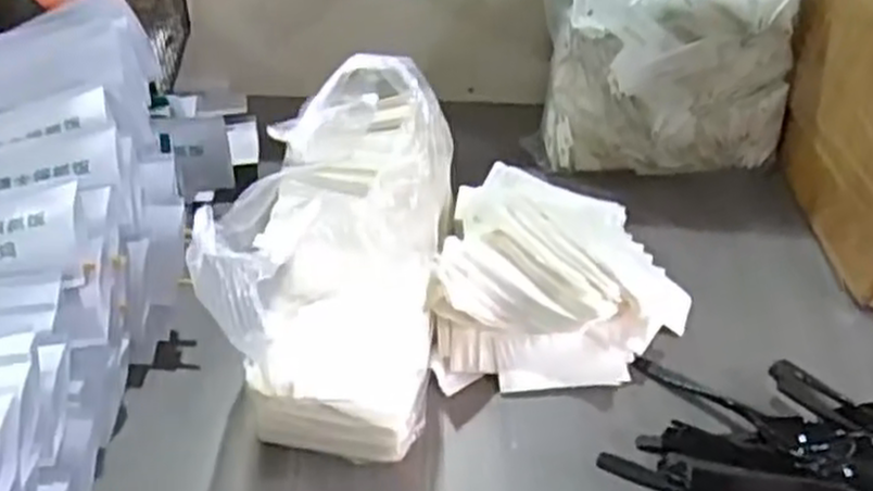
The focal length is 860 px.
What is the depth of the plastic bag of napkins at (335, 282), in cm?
58.8
